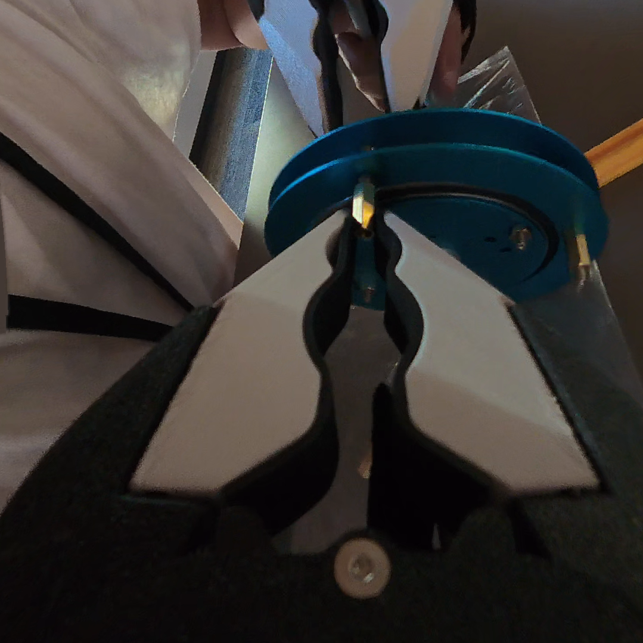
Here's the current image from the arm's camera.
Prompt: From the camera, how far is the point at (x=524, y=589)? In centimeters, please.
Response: 5 centimeters

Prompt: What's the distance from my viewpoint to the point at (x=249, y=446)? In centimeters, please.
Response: 7 centimeters

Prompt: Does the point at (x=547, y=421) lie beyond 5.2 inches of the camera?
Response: no

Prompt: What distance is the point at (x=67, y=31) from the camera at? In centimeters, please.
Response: 27 centimeters

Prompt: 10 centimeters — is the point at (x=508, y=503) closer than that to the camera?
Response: yes

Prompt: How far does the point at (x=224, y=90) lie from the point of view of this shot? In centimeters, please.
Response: 235 centimeters

